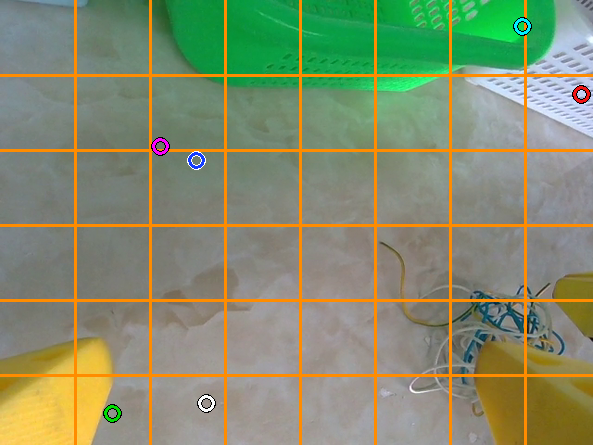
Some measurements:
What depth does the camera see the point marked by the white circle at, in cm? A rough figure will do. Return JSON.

{"estimate_cm": 18}

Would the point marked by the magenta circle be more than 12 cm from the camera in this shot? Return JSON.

{"estimate": true}

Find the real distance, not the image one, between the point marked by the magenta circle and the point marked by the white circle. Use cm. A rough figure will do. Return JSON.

{"estimate_cm": 14}

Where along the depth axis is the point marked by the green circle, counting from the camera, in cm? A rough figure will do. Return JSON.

{"estimate_cm": 16}

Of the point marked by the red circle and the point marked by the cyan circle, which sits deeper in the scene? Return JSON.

{"estimate": "point marked by the red circle"}

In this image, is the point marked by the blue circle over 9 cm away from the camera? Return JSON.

{"estimate": true}

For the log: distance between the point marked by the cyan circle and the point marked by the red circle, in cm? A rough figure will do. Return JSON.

{"estimate_cm": 14}

